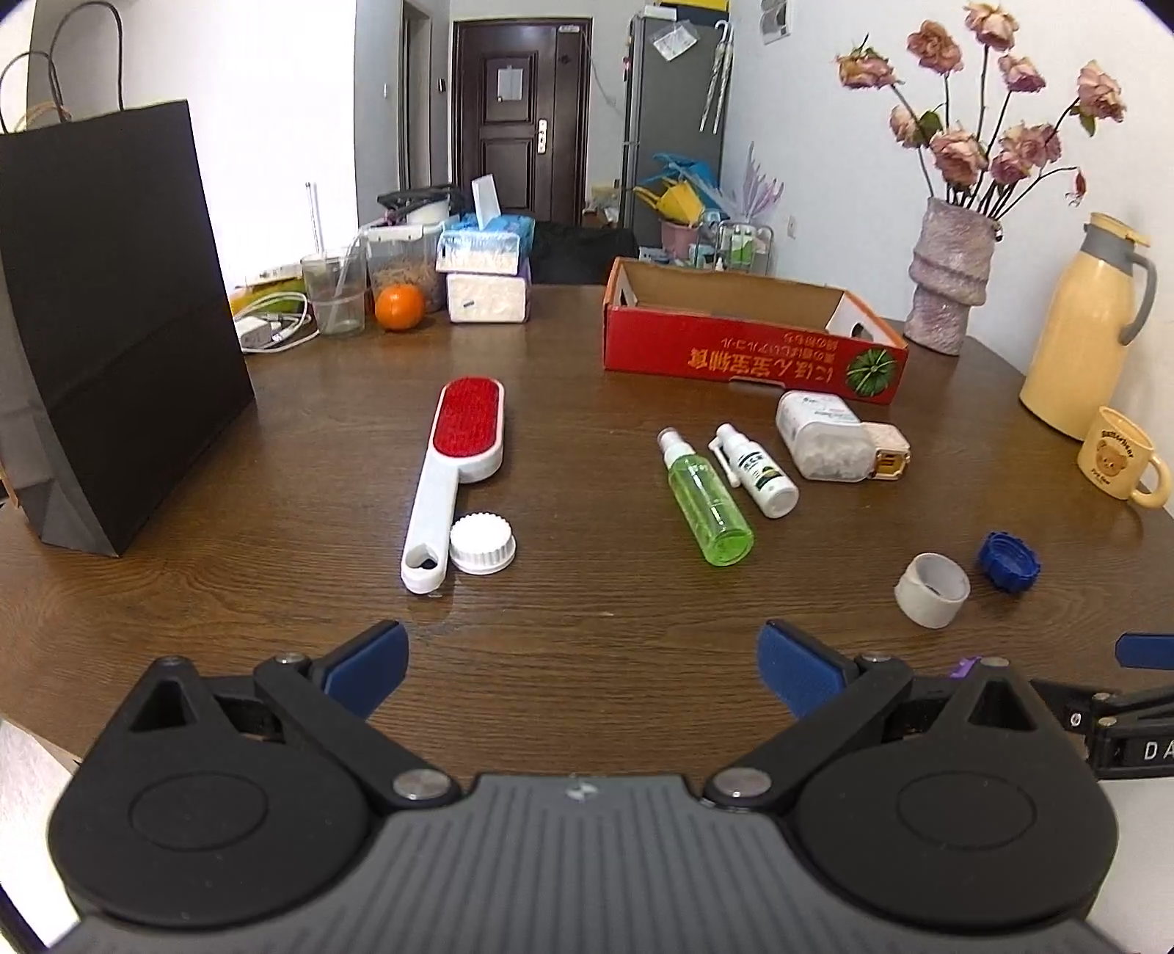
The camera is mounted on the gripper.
1. If a spotlight crossed the photo starting at the left edge, would it light the black paper bag at (124, 372) after or before lighting the centre?
before
2. In image pixels, stepping by dx = x of the green spray bottle at (723, 534) minus x of the white cap at (483, 544) moves you which way, left or right?
right
3. If the green spray bottle at (723, 534) is going to bump into the white cap at (483, 544) by moving sideways, it has to move which way in the picture, left or right?
left
